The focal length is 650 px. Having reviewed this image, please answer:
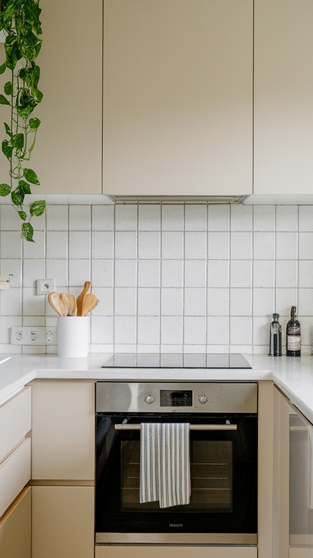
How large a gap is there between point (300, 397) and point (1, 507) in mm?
948

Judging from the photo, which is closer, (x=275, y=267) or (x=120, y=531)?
(x=120, y=531)

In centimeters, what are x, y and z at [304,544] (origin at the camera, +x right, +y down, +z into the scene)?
(40, 72, 174)

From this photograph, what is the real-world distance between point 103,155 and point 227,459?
1.24 metres

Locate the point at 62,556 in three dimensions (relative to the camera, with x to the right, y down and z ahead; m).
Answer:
(-0.34, 1.01, 2.33)

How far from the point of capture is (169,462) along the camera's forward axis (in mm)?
2283

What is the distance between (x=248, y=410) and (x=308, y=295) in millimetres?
727

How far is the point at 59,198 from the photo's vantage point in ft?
8.77

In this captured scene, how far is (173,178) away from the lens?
2.49 metres

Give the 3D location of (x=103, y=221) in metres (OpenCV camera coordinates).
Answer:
(-0.23, -0.25, 2.86)

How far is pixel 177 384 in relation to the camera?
2332mm

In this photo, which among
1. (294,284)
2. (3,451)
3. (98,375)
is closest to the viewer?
(3,451)

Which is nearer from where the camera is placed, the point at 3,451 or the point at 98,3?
the point at 3,451

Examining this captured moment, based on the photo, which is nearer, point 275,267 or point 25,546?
point 25,546

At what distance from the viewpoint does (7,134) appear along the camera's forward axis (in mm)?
2505

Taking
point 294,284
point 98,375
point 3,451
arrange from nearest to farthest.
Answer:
point 3,451, point 98,375, point 294,284

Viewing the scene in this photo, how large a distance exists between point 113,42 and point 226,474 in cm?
168

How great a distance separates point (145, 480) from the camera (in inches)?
89.9

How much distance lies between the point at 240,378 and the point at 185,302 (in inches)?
24.1

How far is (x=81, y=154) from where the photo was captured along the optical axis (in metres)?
2.51

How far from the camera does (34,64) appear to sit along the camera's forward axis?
244cm

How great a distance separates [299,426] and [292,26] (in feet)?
5.01

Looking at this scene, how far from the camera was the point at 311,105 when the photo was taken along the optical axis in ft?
8.05
